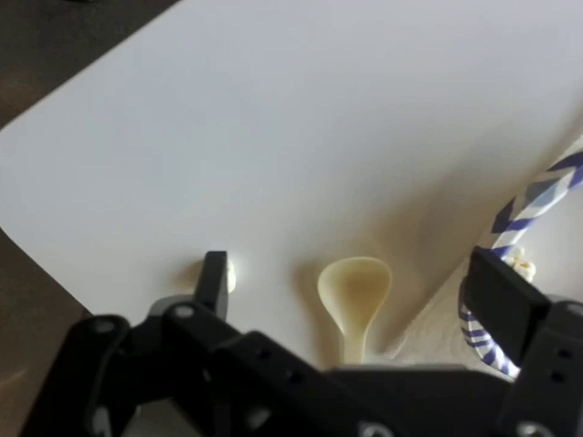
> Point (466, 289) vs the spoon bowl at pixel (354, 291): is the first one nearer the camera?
Yes
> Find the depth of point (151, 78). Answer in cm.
17.9 centimetres
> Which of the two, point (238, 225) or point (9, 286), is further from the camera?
Point (9, 286)
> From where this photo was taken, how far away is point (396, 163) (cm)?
20.7 centimetres
